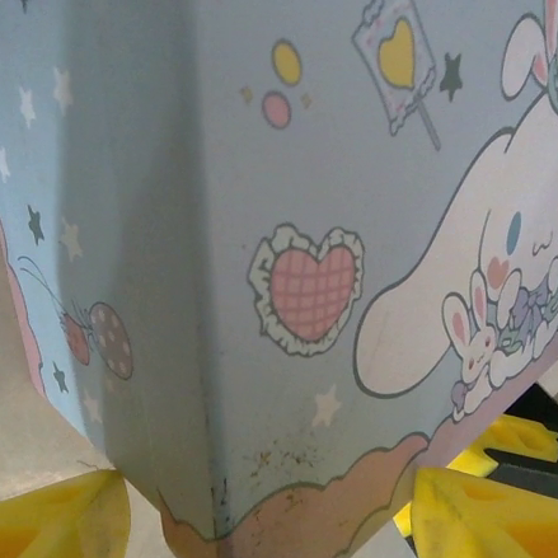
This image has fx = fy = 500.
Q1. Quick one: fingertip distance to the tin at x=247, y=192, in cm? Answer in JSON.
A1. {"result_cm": 6.2}

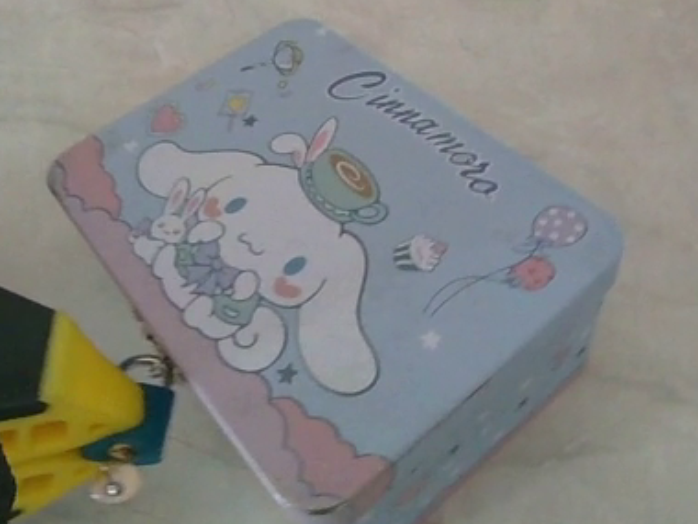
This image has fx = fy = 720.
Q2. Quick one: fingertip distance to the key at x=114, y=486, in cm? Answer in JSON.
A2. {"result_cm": 16.2}

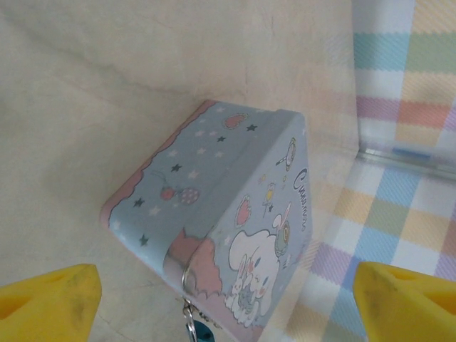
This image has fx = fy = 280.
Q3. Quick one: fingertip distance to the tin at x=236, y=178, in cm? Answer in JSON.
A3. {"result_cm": 6.4}

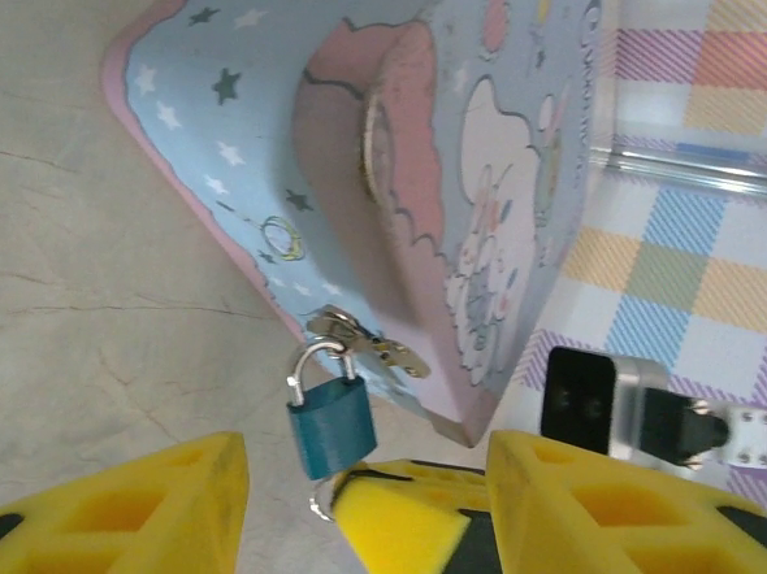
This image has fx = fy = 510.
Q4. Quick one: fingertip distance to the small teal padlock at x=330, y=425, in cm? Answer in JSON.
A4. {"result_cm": 5.6}

